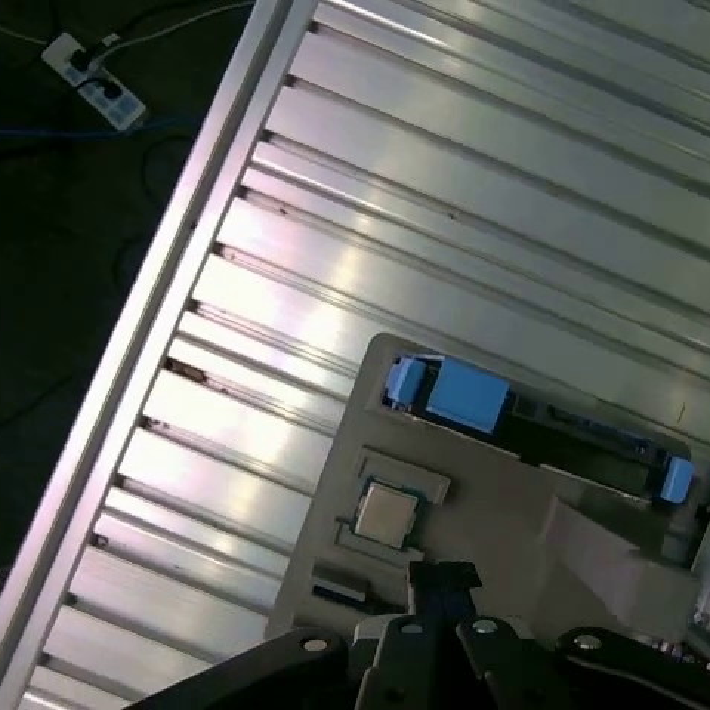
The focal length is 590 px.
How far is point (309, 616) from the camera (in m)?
0.358
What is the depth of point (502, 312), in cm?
37.9
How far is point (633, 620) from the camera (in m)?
0.228
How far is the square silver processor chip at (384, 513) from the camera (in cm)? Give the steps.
Physical size ≈ 3.4 cm
Endpoints: (360, 505), (413, 524)
Size in pixels = √((413 − 360)² + (524 − 505)²) = 56 px
Distance = focal length × physical size ÷ size in pixels = 590 × 3.4 ÷ 56 = 35.8 cm
